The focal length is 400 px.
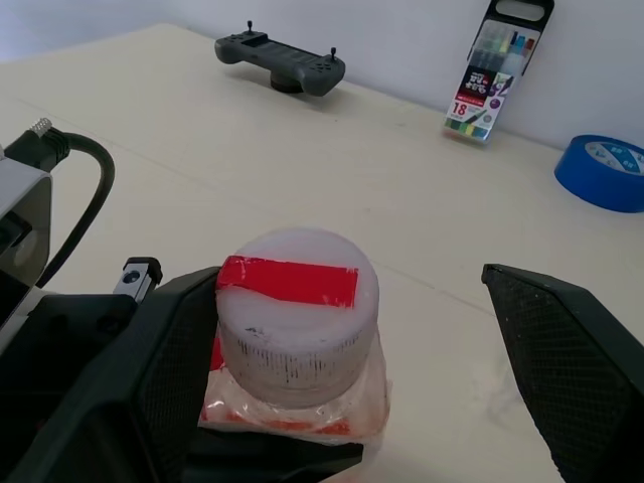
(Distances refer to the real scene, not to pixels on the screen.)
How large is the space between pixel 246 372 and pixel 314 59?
59.6 cm

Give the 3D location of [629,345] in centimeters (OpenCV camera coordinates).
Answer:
(5.0, 1.7, 6.3)

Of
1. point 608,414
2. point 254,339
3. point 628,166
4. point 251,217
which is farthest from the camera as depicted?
point 628,166

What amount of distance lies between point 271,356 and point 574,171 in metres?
0.556

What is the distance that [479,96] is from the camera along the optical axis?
0.547m

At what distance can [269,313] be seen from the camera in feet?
0.279

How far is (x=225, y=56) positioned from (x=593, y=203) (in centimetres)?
56.5

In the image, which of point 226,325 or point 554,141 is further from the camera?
point 554,141

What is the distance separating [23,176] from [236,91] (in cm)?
55.7

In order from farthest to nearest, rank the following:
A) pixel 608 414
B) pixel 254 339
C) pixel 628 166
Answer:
pixel 628 166 → pixel 254 339 → pixel 608 414

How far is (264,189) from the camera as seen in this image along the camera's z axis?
0.434 meters

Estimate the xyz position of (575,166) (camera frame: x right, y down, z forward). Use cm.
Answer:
(32.9, -9.7, 50.6)

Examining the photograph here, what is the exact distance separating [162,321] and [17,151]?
0.289ft

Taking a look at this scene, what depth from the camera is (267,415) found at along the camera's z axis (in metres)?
0.101

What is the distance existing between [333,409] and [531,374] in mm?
48

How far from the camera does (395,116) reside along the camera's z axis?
61.8 centimetres

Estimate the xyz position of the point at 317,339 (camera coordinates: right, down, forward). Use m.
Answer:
(0.000, 0.020, 0.081)

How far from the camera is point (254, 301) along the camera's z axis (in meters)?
0.087

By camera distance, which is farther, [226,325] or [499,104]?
[499,104]

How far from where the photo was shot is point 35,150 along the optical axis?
0.121 meters

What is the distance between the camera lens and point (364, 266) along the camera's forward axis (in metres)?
0.095

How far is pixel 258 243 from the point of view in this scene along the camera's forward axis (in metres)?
0.100

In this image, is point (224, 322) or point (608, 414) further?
point (224, 322)
